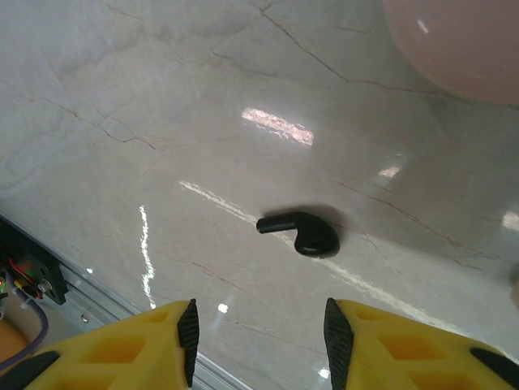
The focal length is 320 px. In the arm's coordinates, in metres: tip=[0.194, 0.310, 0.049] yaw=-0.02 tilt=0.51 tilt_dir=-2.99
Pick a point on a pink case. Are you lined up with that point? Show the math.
Pink case: at (458, 41)
Spot straight below the gripper: (296, 261)
Gap right in the image: about 0.031 m
Gap up in the image: about 0.073 m
Image right, in the arm's axes = (cos(yaw), sin(yaw)) = (cos(-0.02), sin(-0.02)) = (1.000, -0.020)
Image up, in the arm's axes = (-sin(yaw), cos(yaw)) = (0.020, 1.000)
Move = gap right * image right + gap up * image up = 0.031 * (1.000, -0.020) + 0.073 * (0.020, 1.000) = (0.032, 0.072) m
New position = tip + move = (0.194, 0.310) + (0.032, 0.072) = (0.226, 0.382) m
Length of the move = sqrt(0.032^2 + 0.072^2) = 0.079 m
Lined up (within 0.02 m)? 0.079 >= 0.02, so no
